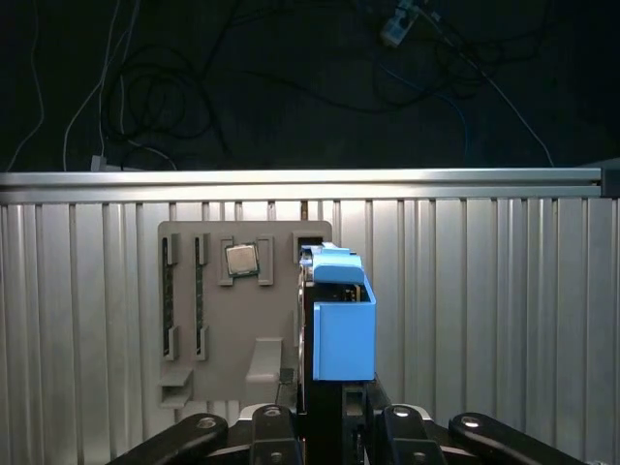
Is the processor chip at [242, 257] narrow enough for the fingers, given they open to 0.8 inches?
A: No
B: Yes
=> A: No
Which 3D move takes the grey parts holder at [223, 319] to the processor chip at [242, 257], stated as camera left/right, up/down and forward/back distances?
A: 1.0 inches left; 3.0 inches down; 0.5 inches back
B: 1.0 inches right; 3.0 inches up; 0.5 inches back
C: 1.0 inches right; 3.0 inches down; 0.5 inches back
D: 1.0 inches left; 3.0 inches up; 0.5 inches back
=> B: 1.0 inches right; 3.0 inches up; 0.5 inches back
